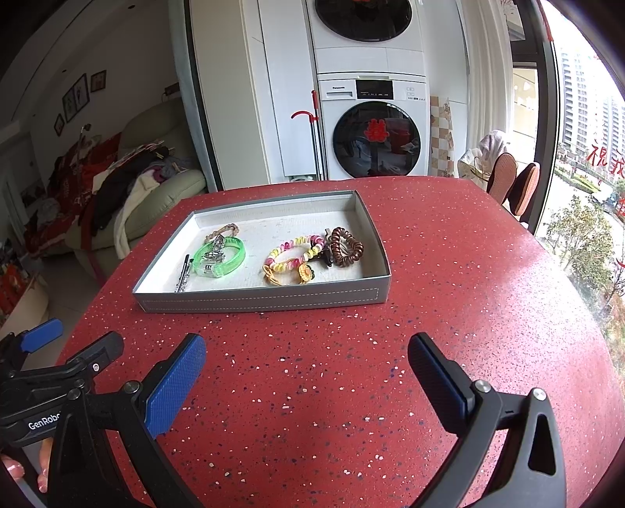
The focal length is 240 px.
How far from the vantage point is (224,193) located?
0.550 m

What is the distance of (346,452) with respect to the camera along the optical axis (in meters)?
0.127

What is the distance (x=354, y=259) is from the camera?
268mm

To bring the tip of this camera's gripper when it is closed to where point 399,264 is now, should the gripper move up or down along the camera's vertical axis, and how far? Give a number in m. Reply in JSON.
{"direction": "up", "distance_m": 0.039}

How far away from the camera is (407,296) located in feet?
0.760

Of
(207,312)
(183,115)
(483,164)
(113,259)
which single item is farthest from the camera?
(183,115)

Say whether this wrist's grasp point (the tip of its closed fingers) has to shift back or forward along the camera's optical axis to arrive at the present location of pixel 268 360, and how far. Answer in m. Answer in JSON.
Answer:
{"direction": "forward", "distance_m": 0.066}

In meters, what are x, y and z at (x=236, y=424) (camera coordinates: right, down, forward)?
(-0.053, 0.121, 0.151)

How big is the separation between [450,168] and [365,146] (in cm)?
55.6

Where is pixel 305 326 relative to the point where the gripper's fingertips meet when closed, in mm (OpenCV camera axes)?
(-1, 19, 91)

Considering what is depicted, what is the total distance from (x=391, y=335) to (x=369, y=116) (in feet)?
4.040

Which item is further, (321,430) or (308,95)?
(308,95)

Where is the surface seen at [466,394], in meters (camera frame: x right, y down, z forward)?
(0.051, 0.040, 0.055)

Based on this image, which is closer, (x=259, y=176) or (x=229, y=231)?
(x=229, y=231)

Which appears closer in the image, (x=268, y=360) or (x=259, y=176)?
(x=268, y=360)

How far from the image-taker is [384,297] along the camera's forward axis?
0.223m

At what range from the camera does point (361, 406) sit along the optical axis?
15.4 cm

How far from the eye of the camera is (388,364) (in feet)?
0.583

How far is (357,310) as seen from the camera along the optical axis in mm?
227

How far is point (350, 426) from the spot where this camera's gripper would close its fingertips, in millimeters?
85

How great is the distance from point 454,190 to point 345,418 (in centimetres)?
48.8

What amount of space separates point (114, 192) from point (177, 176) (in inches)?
13.99

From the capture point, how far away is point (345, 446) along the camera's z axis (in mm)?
131

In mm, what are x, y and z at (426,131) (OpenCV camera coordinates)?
(662, -744, 1040)

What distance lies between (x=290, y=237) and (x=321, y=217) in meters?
0.070

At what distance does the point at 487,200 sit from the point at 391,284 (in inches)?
13.98

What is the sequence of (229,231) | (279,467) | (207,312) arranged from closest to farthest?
(279,467) < (207,312) < (229,231)
